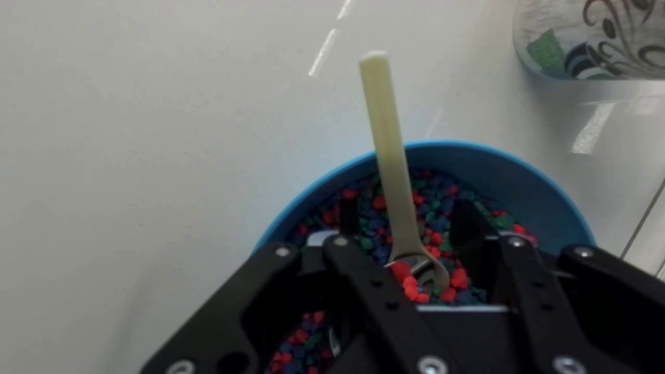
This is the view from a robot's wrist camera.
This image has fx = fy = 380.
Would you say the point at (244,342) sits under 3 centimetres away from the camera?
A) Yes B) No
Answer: B
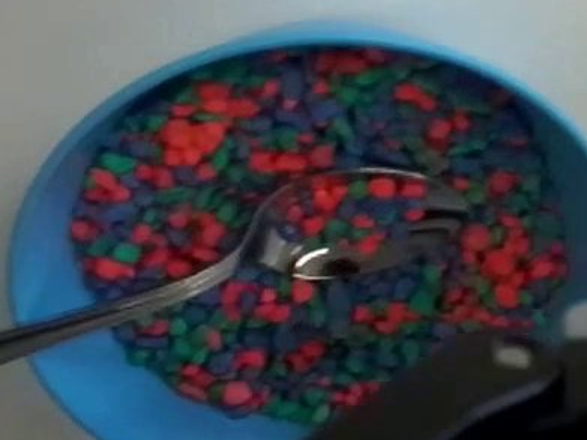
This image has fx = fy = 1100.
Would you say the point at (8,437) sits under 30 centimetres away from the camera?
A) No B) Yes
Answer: A
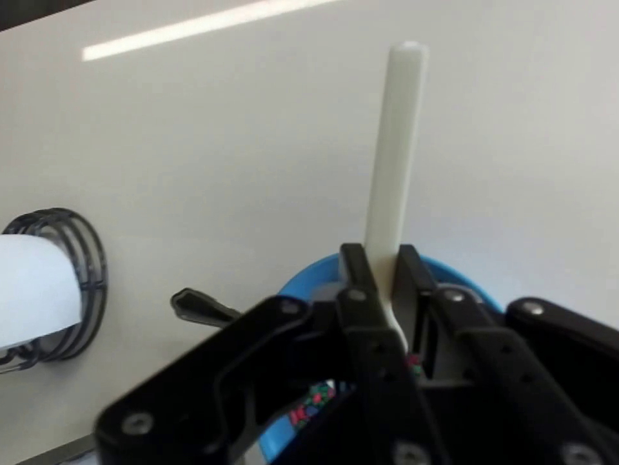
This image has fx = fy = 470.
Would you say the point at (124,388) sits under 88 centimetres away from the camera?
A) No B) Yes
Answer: B
